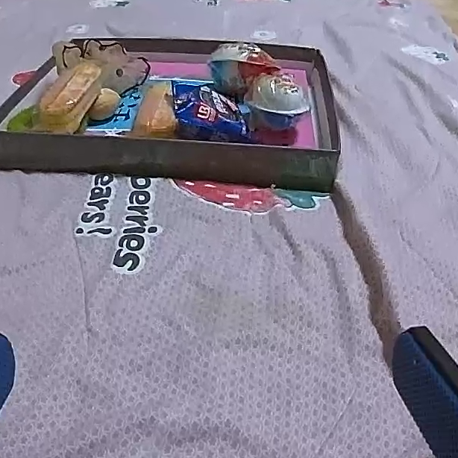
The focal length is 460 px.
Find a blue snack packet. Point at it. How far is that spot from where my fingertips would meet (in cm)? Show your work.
Where the fingertips would meet: pixel (209, 326), depth: about 12.9 cm
Blue snack packet: pixel (204, 114), depth: about 36.3 cm
Ahead = object depth - fingertip depth = 36.3 - 12.9 = 23.4 cm
Right of the fingertips: about -0.3 cm
Down from the fingertips: about -10.5 cm
Straight-line distance = sqrt(ahead^2 + right^2 + down^2) = sqrt(23.4^2 + (-0.3)^2 + (-10.5)^2) = 25.6 cm
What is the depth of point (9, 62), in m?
0.55
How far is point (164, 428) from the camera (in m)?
0.18
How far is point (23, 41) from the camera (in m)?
0.61
